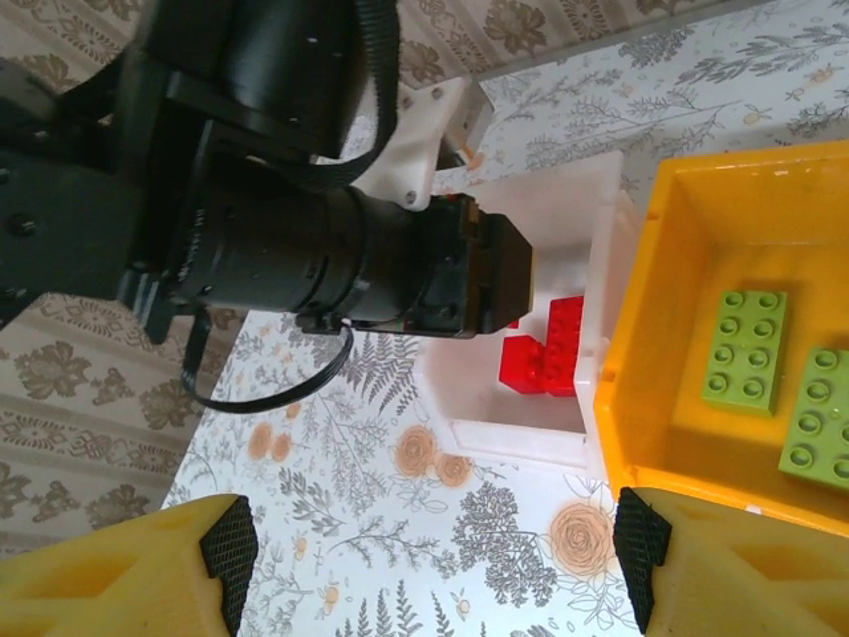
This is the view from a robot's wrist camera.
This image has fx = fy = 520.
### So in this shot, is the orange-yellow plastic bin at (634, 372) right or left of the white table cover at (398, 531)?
right

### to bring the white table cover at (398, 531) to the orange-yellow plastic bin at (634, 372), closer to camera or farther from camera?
closer

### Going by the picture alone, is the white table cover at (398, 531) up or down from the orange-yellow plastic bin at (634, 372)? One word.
down

